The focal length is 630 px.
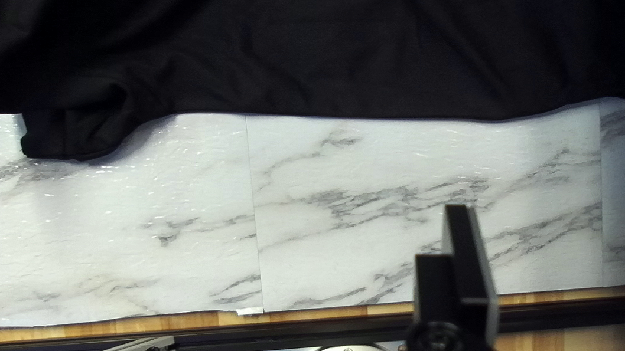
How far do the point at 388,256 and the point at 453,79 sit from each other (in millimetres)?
165

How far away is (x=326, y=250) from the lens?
1.818ft

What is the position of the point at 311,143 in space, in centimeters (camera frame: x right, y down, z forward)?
(0.0, -2.7, 54.4)

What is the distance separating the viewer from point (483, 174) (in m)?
0.537

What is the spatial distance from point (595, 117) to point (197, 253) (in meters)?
0.370

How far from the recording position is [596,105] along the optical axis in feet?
1.715

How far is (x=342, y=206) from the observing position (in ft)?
1.799

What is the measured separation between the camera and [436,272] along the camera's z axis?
12.1 centimetres

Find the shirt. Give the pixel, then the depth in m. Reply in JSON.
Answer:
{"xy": [306, 12], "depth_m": 0.531}

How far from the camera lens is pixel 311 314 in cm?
56.2

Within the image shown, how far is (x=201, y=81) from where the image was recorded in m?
0.544

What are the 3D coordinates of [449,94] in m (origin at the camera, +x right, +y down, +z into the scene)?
(0.118, -0.070, 0.529)

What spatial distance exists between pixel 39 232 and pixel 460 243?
0.525 m

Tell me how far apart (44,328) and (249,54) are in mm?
304

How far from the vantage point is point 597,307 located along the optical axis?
539 millimetres
